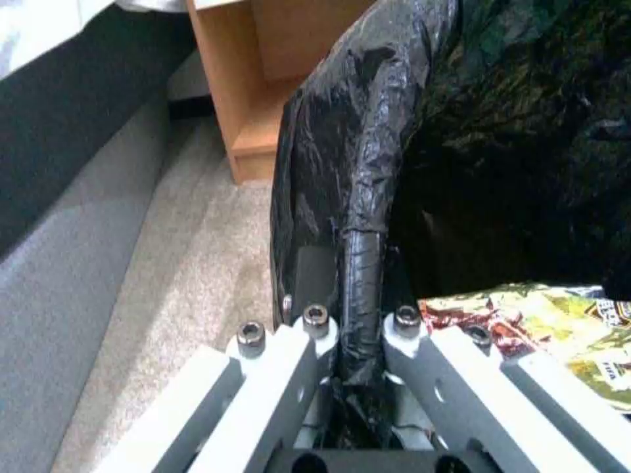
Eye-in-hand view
Nearer to camera: the spot at x=18, y=51, or the spot at x=157, y=359?
A) the spot at x=18, y=51 B) the spot at x=157, y=359
A
What's the extra depth of the spot at x=98, y=235 beyond the spot at x=48, y=337?
A) 11.3 cm B) 17.2 cm C) 7.5 cm
A
Let me check the distance from the spot at x=127, y=43 to the spot at x=157, y=359.
A) 57.2 cm B) 37.4 cm
B
What's the depth of the spot at x=317, y=43 in this frame?
A) 133.4 cm B) 81.5 cm
B
Could you tell me how far apart the spot at x=156, y=153 and the spot at x=48, y=337 really are?
A) 93.0 cm B) 46.5 cm
B
Which is farther out, the spot at x=127, y=43 or the spot at x=156, y=153?
A) the spot at x=127, y=43 B) the spot at x=156, y=153
B
